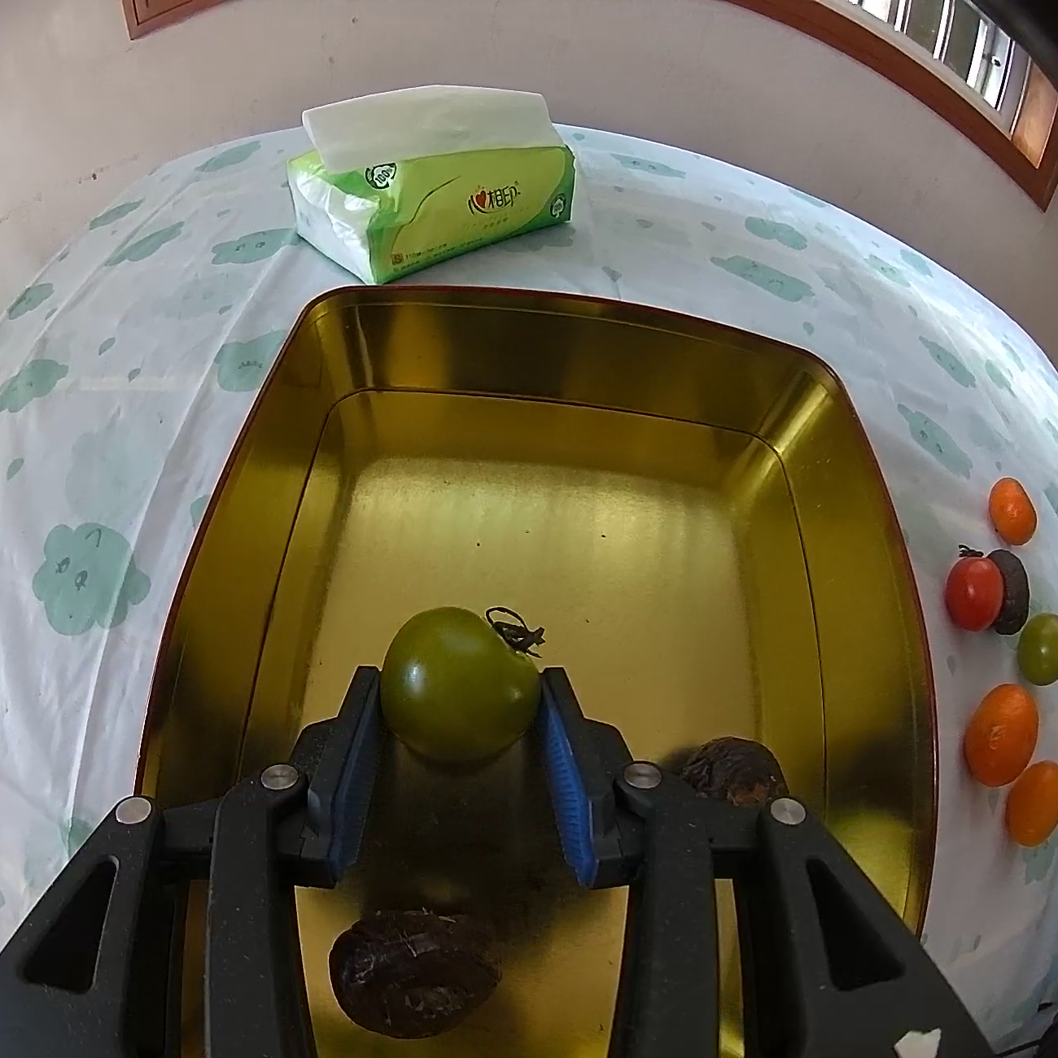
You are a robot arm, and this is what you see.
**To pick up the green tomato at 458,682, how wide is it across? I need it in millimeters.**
35mm

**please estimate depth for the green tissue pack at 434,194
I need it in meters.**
0.185m

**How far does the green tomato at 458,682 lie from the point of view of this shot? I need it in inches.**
3.9in

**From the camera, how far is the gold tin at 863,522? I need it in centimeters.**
11.4cm

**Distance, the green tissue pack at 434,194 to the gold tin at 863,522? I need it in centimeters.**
21.5cm

